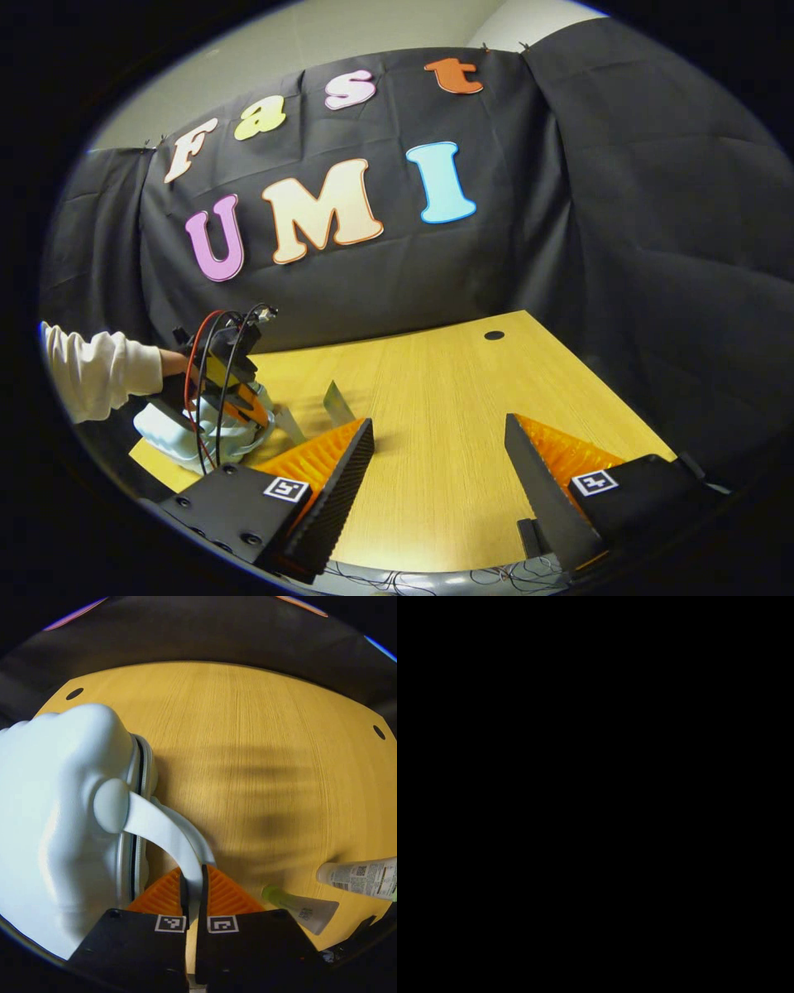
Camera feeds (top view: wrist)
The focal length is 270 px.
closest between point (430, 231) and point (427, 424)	Point (427, 424)
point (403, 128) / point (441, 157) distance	187 millimeters
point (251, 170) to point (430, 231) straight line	716 millimeters
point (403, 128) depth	725 millimeters
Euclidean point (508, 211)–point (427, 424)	724 millimeters
